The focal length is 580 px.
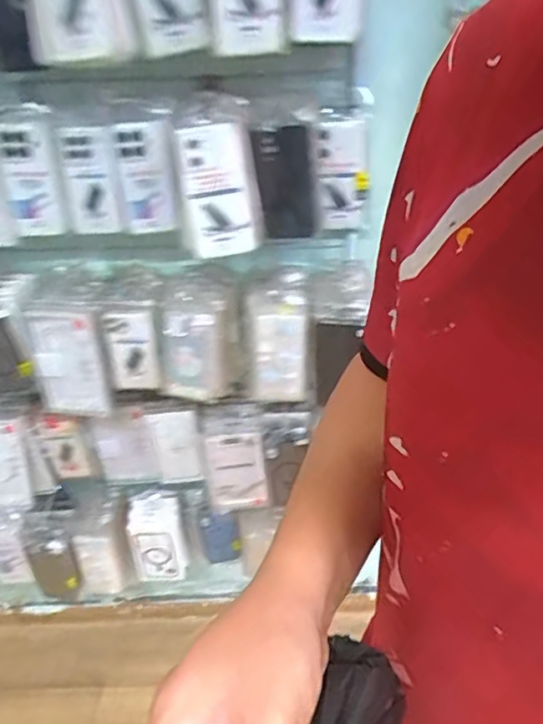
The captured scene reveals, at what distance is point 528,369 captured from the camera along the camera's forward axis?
0.718ft

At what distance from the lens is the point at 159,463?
1.101 m

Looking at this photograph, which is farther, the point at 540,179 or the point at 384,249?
the point at 384,249

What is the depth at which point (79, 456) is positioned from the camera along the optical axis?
1.144 m

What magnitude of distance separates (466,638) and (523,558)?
0.061 m

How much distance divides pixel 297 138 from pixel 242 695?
732 mm

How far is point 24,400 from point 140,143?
0.533m

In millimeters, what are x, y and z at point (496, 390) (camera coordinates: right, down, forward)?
(89, 11, 230)

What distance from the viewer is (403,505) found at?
298 millimetres

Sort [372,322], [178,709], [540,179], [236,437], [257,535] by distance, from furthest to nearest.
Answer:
[257,535], [236,437], [372,322], [178,709], [540,179]

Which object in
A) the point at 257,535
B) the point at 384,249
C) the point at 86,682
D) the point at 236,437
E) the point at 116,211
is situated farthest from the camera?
the point at 86,682

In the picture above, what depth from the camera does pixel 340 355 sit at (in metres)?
0.872

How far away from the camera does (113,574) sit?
3.873 feet

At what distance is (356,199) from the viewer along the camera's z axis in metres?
0.887

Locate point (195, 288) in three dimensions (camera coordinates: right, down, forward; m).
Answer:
(-0.117, -0.113, 0.897)

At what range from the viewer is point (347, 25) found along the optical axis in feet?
2.242

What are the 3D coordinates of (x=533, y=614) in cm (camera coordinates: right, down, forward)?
(10.1, 9.7, 22.3)

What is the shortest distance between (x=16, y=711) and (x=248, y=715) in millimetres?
1416

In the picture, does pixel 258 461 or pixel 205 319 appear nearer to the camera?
pixel 205 319

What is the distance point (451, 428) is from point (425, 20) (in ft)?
2.319

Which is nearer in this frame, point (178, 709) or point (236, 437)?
point (178, 709)

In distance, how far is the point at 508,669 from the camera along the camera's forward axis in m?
0.238

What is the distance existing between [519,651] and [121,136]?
0.759 meters
